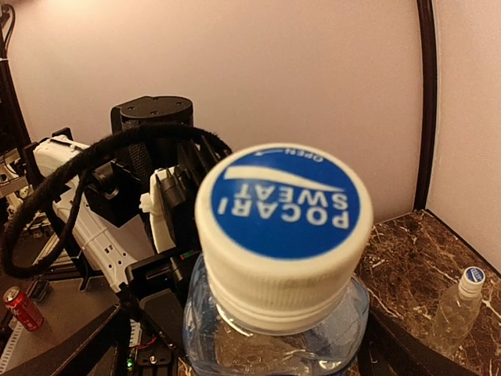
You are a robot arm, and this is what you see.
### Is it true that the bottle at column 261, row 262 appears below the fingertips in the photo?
no

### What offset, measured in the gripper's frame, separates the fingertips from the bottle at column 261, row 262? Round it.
0 cm right / 6 cm up / 3 cm back

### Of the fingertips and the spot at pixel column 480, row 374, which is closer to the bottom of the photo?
the spot at pixel column 480, row 374

